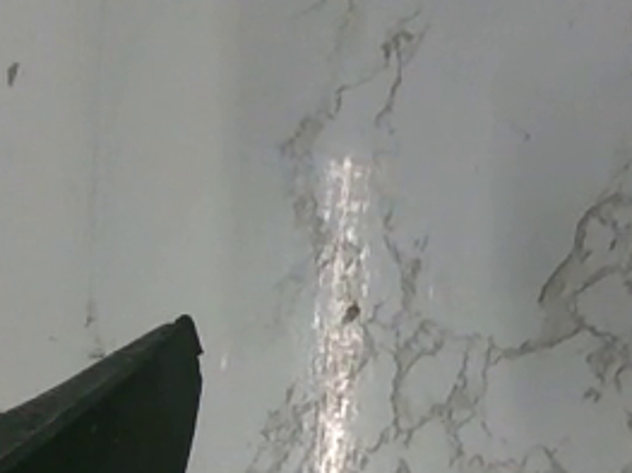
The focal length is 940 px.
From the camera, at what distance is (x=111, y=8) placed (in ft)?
0.869

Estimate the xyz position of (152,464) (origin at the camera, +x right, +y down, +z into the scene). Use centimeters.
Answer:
(-2.2, 3.1, 13.5)

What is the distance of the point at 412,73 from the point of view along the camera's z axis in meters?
0.237

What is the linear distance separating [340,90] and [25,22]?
0.094m

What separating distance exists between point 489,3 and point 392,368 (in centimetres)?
9.6

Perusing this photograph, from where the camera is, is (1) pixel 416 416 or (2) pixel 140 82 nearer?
(1) pixel 416 416

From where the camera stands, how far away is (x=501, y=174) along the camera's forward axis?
0.230 meters

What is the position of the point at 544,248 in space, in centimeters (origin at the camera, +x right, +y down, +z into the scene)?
(5.7, 0.3, 22.8)

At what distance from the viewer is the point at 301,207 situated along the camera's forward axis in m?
0.250

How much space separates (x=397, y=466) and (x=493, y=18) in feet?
0.387

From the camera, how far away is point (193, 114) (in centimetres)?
25.9

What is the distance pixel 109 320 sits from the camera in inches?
10.73

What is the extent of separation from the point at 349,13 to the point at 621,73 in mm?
71

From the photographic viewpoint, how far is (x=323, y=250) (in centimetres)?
24.9

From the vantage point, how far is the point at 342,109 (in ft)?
0.800

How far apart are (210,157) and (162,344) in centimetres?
12.3

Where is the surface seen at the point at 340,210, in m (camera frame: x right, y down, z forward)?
(0.007, -0.007, 0.246)

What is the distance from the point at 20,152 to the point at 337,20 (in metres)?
0.099

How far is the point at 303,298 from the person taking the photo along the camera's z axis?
25.2 centimetres
